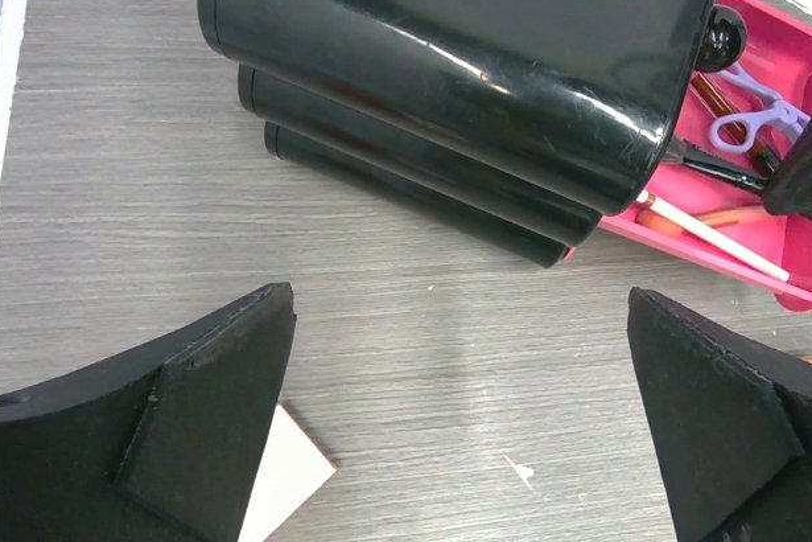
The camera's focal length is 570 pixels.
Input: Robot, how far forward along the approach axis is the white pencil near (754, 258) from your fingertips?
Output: The white pencil near (754, 258) is 11.9 cm ahead.
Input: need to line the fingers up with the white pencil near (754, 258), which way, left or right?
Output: Easy: right.
